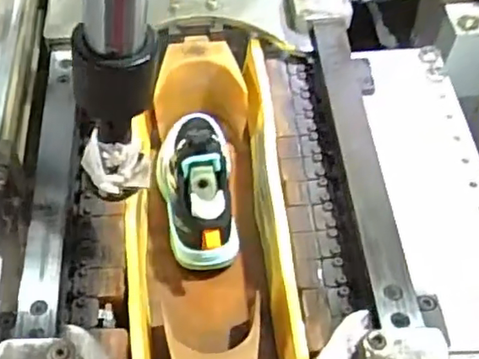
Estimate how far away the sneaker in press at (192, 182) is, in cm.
64.7
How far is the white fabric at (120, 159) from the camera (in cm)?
47.6
